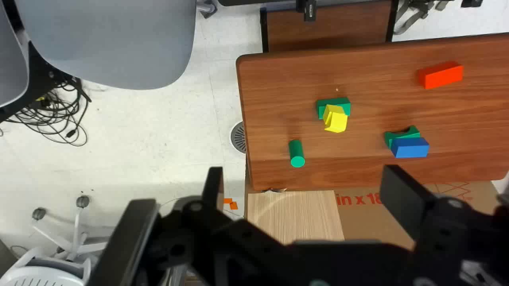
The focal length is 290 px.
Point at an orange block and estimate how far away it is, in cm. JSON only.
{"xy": [440, 74], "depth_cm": 53.1}
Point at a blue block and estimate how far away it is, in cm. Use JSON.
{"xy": [408, 147], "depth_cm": 58.9}
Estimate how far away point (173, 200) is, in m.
1.895
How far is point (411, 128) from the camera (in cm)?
61.5
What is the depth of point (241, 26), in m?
1.272
